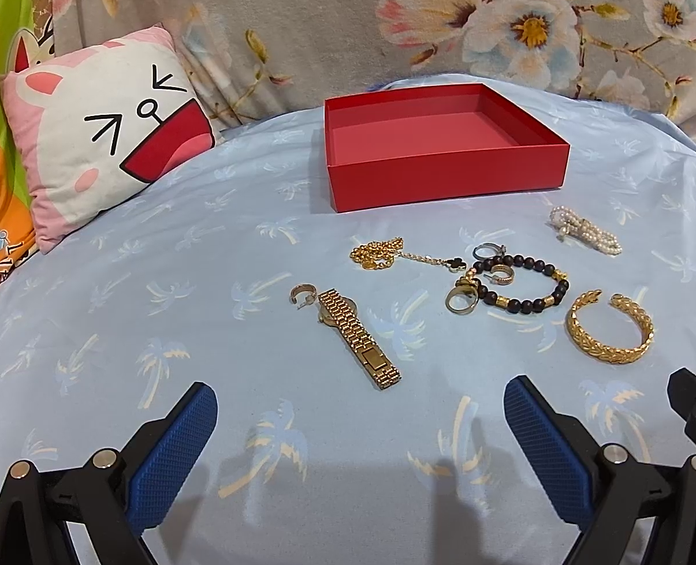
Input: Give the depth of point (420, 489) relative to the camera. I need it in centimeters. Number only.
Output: 12.7
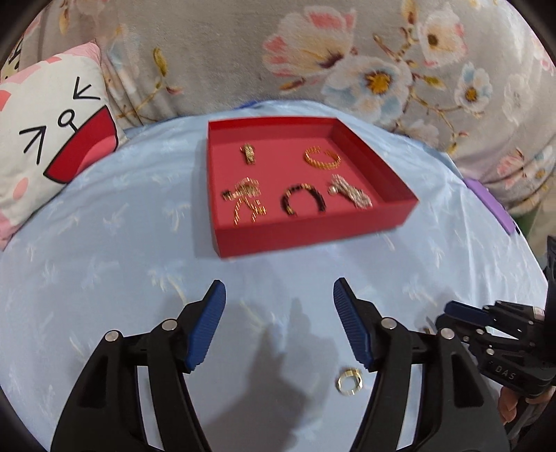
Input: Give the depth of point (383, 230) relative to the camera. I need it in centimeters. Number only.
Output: 26.4
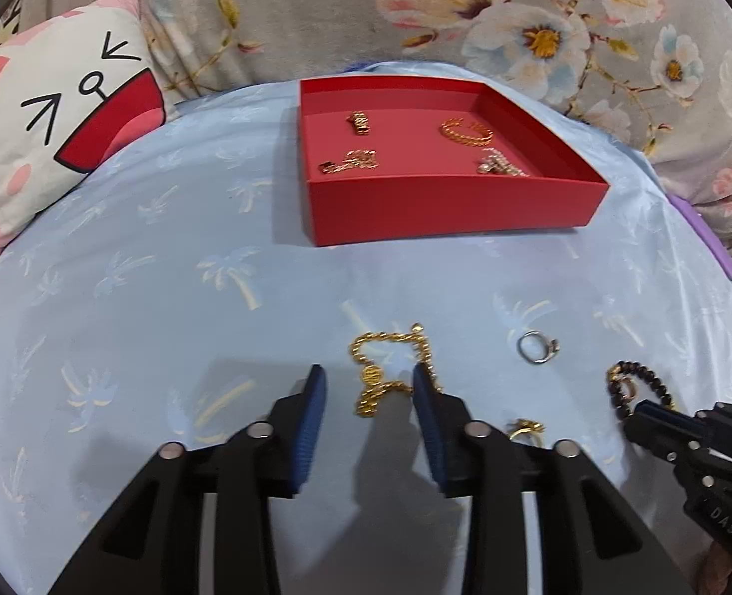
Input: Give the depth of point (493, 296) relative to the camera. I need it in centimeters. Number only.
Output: 17.3
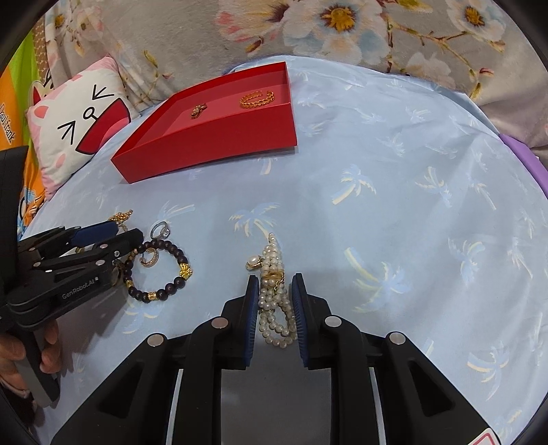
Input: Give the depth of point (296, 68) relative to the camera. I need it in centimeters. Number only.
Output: 33.9
